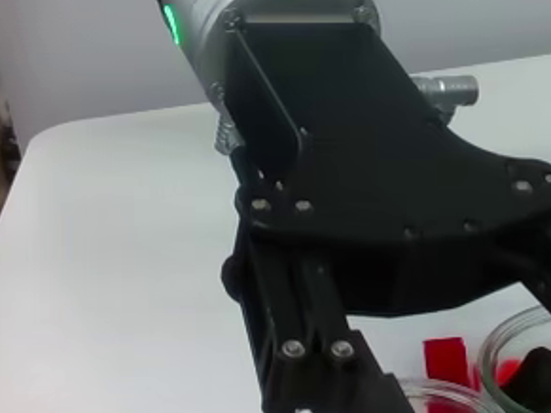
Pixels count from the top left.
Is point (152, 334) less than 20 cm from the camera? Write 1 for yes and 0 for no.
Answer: 0
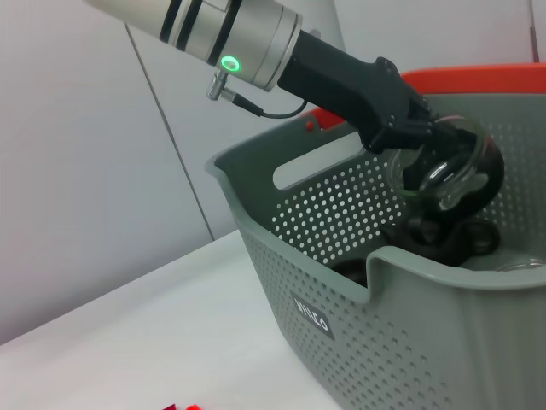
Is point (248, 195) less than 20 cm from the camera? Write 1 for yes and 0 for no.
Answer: 0
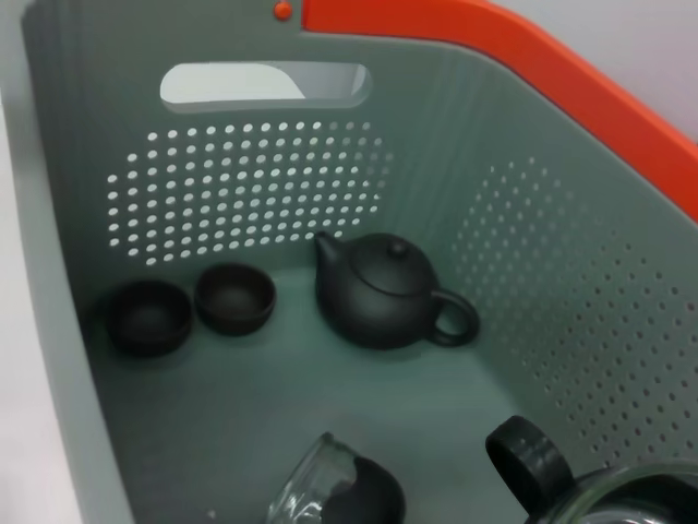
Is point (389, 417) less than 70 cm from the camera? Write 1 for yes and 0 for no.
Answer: 1
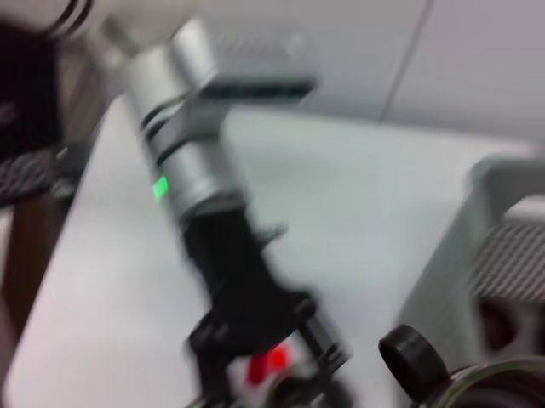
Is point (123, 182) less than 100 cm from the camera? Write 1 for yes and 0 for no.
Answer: 1
